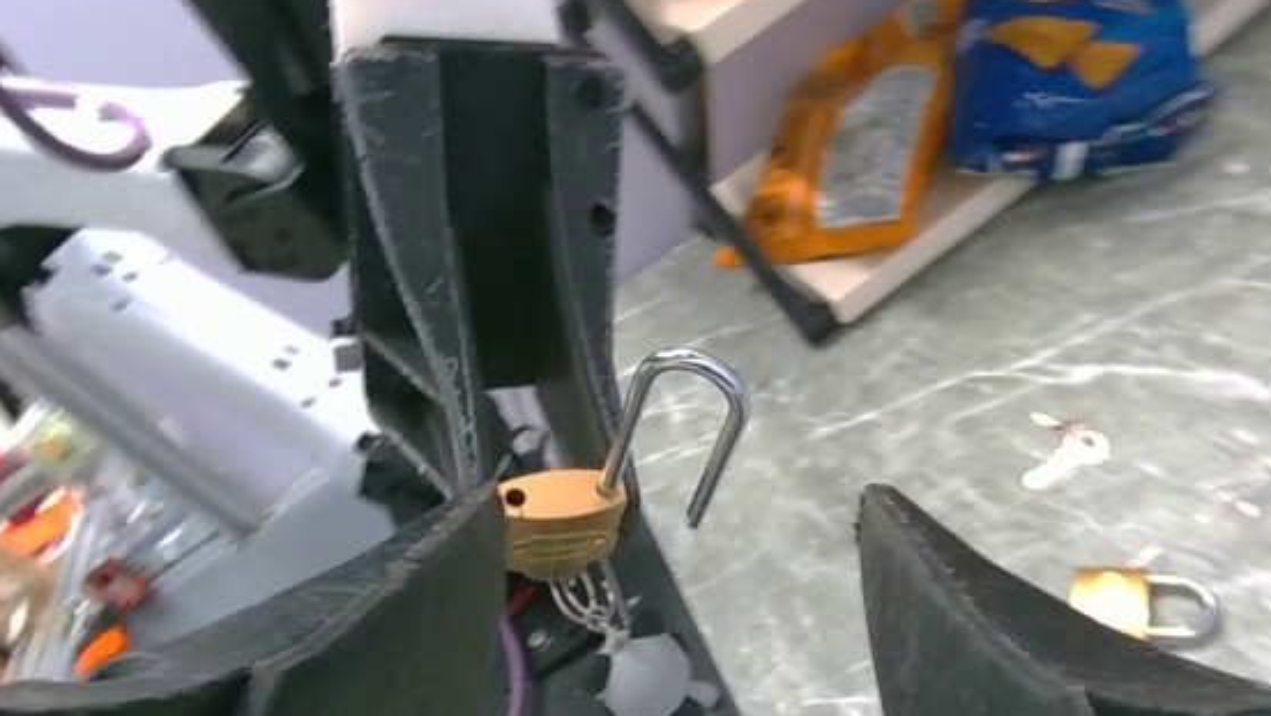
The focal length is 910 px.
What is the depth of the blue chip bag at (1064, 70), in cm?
60.7
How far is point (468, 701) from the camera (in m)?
0.121
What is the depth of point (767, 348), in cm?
65.9
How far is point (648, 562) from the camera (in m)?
0.572
